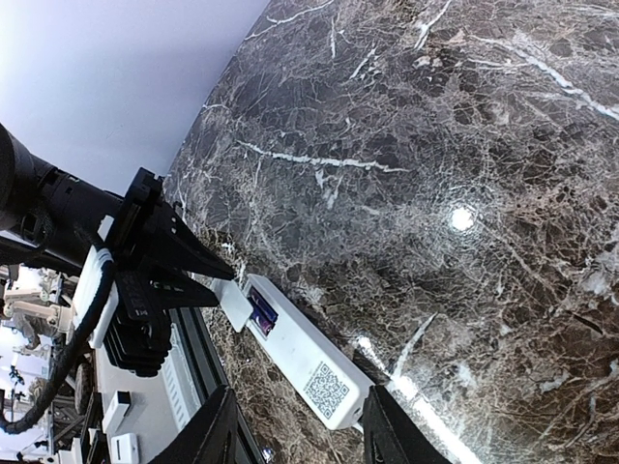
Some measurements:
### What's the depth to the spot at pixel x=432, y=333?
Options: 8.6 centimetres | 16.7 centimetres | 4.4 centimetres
16.7 centimetres

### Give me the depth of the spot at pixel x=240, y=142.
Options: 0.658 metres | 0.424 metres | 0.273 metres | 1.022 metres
0.424 metres

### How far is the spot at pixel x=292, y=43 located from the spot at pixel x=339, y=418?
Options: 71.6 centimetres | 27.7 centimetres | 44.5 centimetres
44.5 centimetres

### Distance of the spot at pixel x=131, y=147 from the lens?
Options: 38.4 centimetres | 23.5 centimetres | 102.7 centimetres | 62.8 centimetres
62.8 centimetres

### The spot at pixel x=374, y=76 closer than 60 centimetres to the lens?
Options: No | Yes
Yes

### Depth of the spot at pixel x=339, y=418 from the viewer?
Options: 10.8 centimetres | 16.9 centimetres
16.9 centimetres

